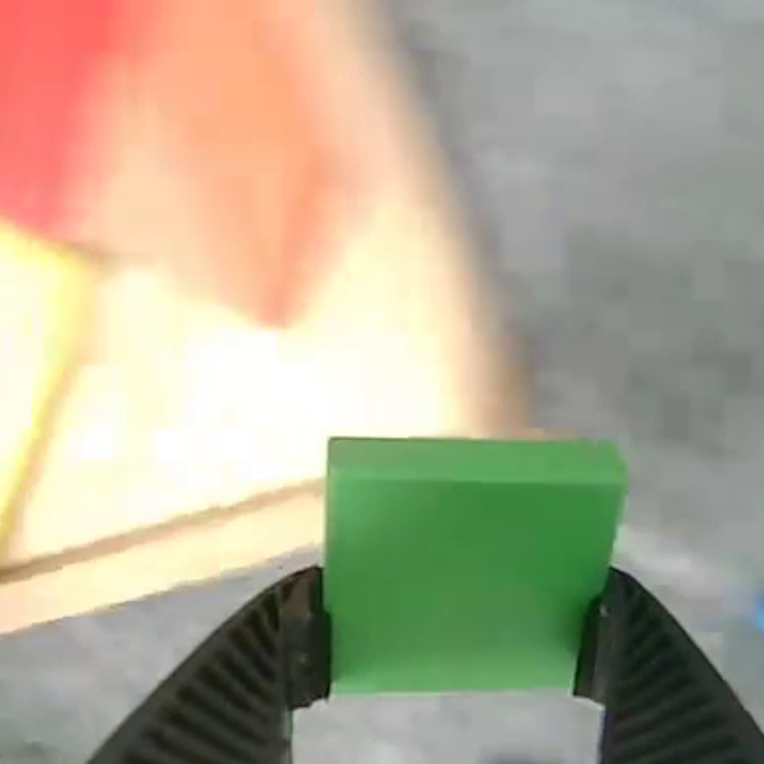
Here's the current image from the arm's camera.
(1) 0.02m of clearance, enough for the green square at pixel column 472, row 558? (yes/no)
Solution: no
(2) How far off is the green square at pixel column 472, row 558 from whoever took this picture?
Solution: roughly 11.4cm
